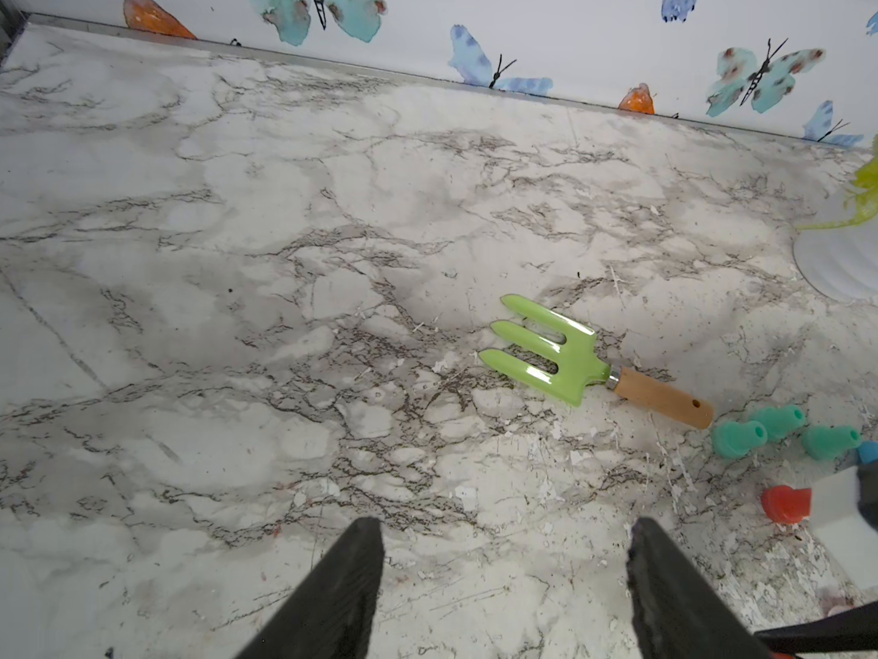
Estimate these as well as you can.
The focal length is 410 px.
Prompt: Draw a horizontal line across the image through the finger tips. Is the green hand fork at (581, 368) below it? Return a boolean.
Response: False

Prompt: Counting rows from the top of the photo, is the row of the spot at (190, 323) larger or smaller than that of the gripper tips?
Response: Smaller

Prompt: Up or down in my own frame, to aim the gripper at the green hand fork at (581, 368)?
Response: Down

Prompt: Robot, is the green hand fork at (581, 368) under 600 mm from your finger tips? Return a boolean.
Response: True

